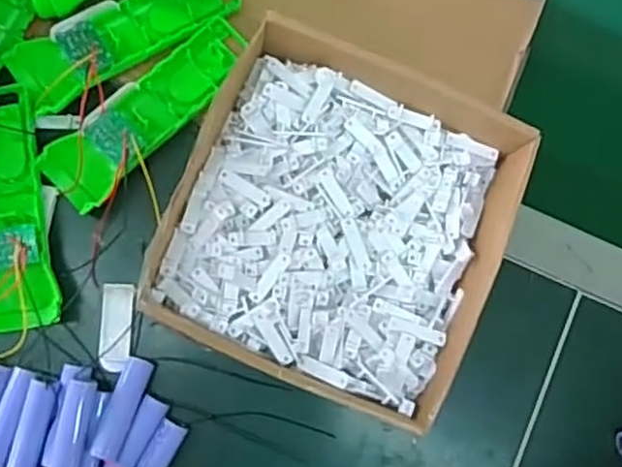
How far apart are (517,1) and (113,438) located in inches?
16.81

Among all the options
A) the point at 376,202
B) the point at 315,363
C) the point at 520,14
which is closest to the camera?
the point at 315,363

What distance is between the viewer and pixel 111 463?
1.411 ft

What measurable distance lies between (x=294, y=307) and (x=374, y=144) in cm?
12.4

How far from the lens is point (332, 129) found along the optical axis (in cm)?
45.7

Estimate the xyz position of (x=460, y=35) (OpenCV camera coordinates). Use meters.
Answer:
(0.114, -0.151, 0.513)

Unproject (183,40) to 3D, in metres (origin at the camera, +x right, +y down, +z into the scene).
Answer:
(-0.089, -0.135, 0.469)

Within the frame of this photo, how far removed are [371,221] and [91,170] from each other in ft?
0.635

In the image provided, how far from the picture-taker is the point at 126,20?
468mm

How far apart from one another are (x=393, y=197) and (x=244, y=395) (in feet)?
0.568

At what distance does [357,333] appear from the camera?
431 millimetres

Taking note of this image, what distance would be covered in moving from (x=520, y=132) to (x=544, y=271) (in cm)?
11.5

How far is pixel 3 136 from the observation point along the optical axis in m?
0.456

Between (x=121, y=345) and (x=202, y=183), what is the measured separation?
12.5 centimetres

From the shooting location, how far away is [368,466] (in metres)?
0.469

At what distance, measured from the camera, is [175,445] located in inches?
17.36

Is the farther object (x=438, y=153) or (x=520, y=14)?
(x=520, y=14)

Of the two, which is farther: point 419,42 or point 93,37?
point 419,42

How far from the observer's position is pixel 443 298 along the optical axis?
43.9 centimetres

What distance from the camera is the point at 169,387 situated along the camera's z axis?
0.469 m

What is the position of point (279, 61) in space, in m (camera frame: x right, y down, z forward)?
(-0.021, -0.114, 0.444)

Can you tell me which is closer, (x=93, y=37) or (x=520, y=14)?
(x=93, y=37)

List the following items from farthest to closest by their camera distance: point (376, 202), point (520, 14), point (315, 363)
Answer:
point (520, 14), point (376, 202), point (315, 363)
